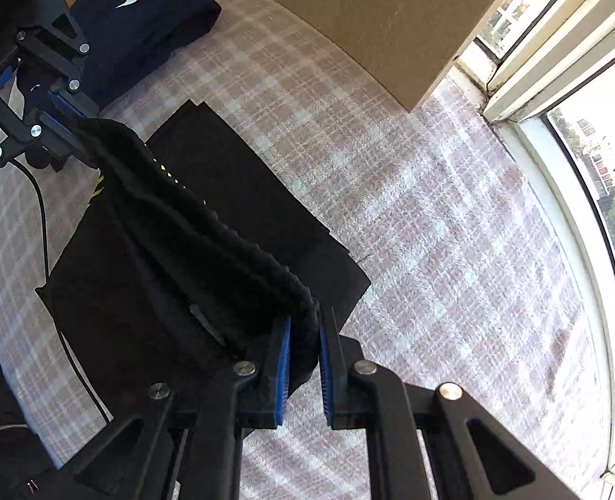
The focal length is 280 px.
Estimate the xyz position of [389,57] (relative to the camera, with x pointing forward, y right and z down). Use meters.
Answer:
(0.189, 0.070, -0.161)

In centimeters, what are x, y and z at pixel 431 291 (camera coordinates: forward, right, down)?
(21.9, 10.4, 3.5)

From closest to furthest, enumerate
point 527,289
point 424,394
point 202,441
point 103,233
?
point 202,441 < point 424,394 < point 103,233 < point 527,289

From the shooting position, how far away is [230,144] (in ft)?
0.668

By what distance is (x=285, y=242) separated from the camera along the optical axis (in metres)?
0.192

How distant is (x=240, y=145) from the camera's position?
0.204m

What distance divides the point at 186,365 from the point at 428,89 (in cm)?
27.8

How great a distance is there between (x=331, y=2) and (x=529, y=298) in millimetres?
341

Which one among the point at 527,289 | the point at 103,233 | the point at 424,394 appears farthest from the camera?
the point at 527,289

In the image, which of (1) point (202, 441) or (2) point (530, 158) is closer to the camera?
(1) point (202, 441)

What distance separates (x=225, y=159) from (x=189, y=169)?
30 mm

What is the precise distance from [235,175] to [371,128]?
12.5 centimetres

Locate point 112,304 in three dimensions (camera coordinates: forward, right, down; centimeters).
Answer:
(18.0, -15.3, 4.4)

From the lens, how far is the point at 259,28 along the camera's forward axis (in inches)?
9.26

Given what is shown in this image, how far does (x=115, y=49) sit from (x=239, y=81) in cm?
13.8

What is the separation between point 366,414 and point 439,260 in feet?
0.612

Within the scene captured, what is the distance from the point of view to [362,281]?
0.198 meters

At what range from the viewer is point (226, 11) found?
230 millimetres

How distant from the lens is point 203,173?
20.0 centimetres

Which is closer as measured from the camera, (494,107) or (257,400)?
(257,400)

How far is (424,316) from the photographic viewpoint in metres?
0.217

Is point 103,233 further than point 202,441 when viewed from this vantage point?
Yes

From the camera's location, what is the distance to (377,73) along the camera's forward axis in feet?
0.716
